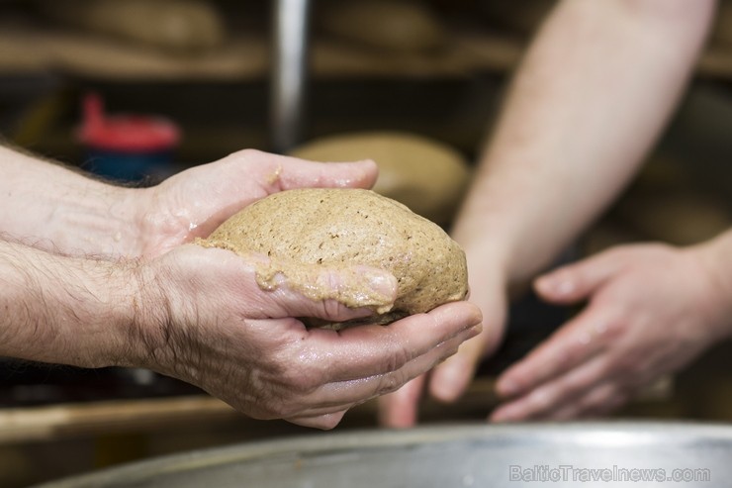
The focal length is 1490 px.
Next: the rye bread dough at column 349, row 246 or the red object at column 126, row 131, which is closer to the camera? the rye bread dough
